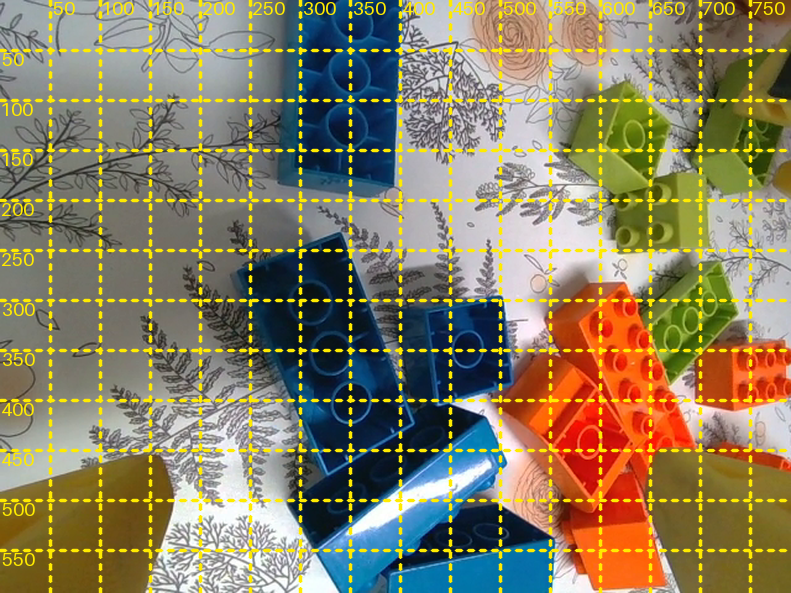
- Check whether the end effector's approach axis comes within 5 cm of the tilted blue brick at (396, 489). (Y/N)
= Y
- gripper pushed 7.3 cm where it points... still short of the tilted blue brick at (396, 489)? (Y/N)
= N
